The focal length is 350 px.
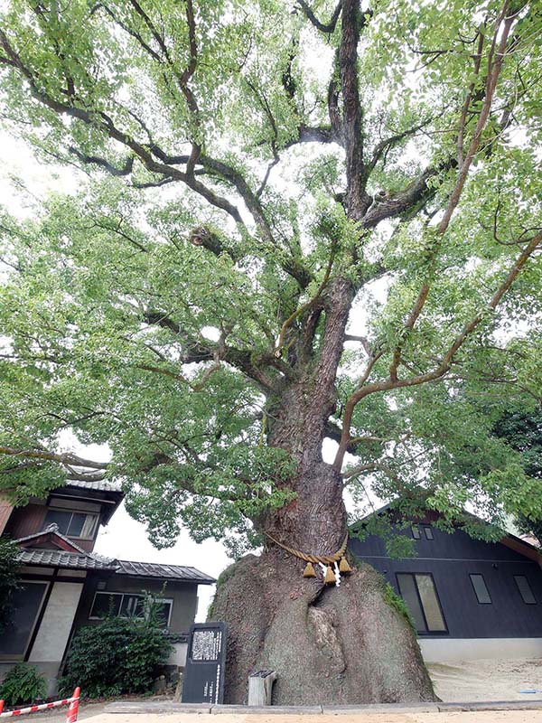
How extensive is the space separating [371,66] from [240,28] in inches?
136

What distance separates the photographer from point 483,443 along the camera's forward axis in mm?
6070

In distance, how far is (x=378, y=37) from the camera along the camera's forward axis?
3584 millimetres

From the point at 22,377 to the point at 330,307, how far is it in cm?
527

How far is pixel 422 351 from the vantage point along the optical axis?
15.8 ft

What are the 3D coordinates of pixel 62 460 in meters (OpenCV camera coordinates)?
(-3.21, 1.53, 5.41)

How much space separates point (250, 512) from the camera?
4906 millimetres

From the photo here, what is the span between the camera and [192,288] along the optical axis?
521 cm

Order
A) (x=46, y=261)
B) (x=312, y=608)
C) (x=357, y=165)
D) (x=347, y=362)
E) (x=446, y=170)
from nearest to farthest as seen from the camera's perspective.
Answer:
(x=312, y=608)
(x=446, y=170)
(x=46, y=261)
(x=357, y=165)
(x=347, y=362)

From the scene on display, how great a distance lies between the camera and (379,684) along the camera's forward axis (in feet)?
11.8

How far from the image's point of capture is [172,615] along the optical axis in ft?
33.2

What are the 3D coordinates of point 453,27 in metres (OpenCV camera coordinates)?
(1.56, -2.84, 2.98)

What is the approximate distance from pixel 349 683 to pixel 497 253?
5141 mm

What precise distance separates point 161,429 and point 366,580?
3.70 metres

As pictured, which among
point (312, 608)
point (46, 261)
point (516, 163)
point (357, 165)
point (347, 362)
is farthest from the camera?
point (347, 362)

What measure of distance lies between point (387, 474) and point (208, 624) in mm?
4117

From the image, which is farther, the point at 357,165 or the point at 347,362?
the point at 347,362

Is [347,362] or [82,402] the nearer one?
[82,402]

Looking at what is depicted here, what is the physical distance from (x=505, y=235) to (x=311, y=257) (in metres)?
3.79

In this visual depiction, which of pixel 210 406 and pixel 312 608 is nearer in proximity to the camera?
pixel 312 608

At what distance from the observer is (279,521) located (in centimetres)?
527

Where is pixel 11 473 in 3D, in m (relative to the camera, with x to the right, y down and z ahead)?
(-3.98, 1.71, 5.38)

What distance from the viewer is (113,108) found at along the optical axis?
219 inches
